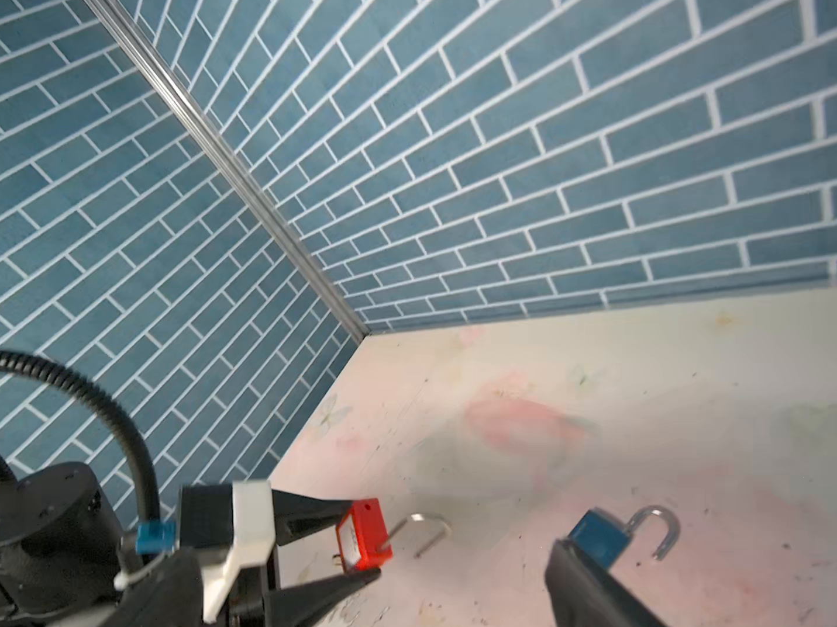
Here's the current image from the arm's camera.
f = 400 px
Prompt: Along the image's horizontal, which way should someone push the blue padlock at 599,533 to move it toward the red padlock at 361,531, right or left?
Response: Left.

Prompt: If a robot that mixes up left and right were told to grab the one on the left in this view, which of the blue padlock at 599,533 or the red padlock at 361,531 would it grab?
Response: The blue padlock.

